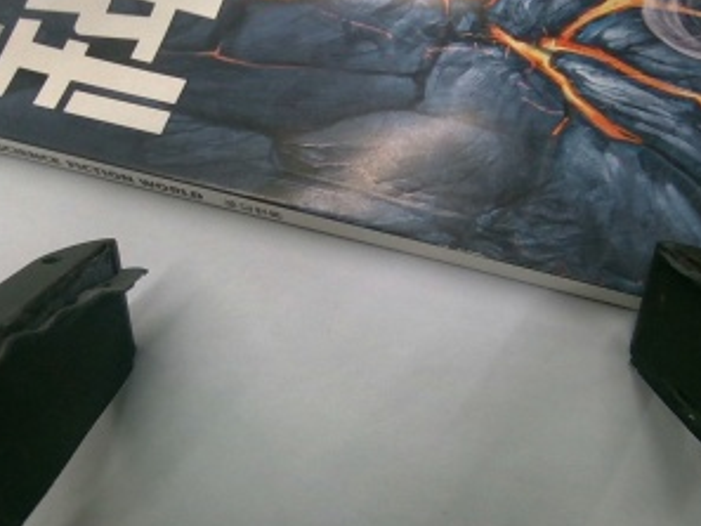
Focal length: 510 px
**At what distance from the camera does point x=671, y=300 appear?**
0.078 metres

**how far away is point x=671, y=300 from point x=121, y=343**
0.086 metres

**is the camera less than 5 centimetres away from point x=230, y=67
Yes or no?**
No

